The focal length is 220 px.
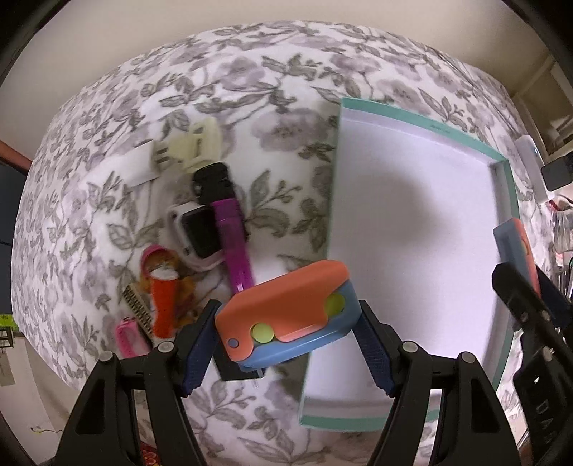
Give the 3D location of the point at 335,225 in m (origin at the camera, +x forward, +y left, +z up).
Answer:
(0.182, -0.042, 0.017)

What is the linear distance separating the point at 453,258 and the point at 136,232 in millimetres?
326

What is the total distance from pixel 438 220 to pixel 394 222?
0.05m

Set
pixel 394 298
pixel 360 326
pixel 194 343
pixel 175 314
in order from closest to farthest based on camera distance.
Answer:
1. pixel 194 343
2. pixel 360 326
3. pixel 175 314
4. pixel 394 298

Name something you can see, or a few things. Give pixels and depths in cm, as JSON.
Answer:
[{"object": "floral bedspread", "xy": [251, 108], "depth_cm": 20.7}, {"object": "teal-edged white tray", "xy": [412, 222], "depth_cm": 17.6}]

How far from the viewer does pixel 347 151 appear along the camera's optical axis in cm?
19.0

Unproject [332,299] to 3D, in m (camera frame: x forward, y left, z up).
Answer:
(0.100, -0.022, -0.025)

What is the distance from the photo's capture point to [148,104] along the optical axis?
0.738 feet

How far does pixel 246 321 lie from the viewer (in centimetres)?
9.7

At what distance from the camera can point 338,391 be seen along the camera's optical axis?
161mm

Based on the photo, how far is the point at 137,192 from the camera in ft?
0.67

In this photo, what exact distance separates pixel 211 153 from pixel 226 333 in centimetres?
14.8

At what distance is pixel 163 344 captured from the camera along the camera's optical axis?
0.07 meters

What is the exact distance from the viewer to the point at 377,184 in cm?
18.4

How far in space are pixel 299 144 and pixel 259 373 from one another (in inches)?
8.10

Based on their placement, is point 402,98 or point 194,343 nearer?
point 194,343

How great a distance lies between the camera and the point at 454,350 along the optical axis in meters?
0.15
